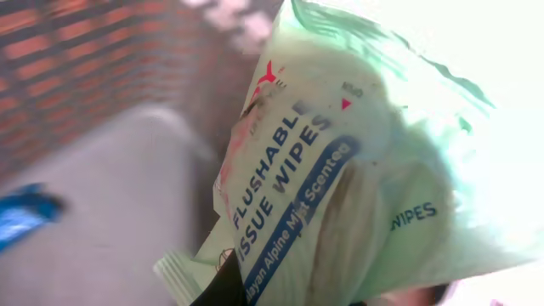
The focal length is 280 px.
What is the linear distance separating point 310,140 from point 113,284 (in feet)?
1.050

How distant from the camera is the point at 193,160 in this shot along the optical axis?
1.250 feet

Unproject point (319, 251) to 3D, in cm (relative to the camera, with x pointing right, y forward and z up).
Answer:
(1.1, 6.5, -2.3)

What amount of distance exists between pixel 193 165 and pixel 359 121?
0.337 meters

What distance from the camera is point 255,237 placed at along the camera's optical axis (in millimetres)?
70

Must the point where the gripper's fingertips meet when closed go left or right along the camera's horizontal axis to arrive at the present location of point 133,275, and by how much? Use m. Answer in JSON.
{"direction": "left", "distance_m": 0.154}

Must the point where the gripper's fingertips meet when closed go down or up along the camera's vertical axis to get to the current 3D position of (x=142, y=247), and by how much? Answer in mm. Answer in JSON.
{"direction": "down", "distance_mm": 74}

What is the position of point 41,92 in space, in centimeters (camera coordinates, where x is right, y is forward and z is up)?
(-19.6, 22.9, 5.2)

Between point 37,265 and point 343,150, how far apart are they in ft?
1.134

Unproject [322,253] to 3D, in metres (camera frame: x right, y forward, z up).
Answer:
(0.011, 0.065, -0.024)

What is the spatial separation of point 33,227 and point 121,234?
81 millimetres

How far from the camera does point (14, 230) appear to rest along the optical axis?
26.0 centimetres

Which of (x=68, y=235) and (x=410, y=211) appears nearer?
(x=410, y=211)

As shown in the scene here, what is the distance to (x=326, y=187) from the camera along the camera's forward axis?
2.60 inches

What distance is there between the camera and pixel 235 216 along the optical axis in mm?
75

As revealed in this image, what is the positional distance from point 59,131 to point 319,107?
0.302 meters

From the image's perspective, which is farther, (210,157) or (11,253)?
(210,157)

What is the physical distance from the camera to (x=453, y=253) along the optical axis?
66 millimetres

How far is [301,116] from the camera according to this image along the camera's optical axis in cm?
7.3

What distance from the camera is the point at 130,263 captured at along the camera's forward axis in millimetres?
305

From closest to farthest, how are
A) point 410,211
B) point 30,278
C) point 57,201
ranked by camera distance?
1. point 410,211
2. point 30,278
3. point 57,201

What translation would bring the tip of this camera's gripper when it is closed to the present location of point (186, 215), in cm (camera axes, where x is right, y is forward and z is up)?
(-11.0, 25.4, -4.4)

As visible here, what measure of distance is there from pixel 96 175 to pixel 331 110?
33.6cm

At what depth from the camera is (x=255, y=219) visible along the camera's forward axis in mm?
71

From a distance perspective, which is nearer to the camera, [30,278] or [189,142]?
[30,278]

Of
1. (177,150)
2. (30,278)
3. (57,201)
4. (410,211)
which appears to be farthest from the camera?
(177,150)

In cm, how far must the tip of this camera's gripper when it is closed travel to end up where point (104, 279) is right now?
28.4
